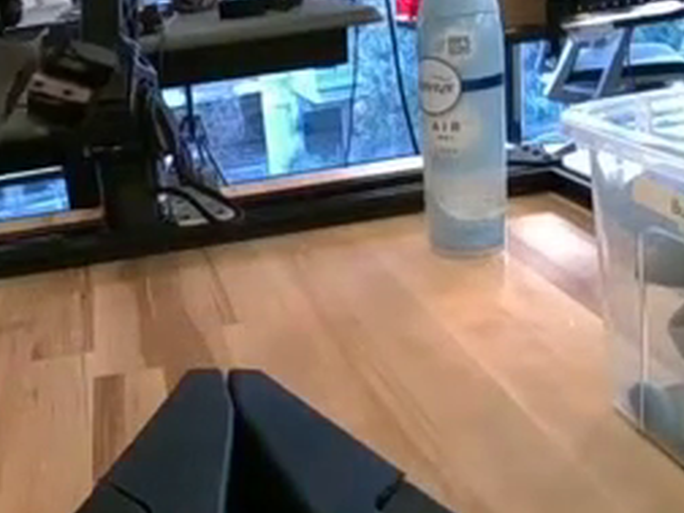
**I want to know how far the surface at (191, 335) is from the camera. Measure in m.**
Looks like 0.592 metres.

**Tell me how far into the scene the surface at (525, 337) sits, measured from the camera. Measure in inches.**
About 22.0 inches from the camera.

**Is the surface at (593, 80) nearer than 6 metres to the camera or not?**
yes

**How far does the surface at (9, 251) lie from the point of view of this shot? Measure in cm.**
About 72.4 centimetres from the camera.

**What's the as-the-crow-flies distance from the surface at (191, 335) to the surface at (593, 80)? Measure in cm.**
Around 248.8 centimetres.

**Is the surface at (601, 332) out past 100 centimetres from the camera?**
no

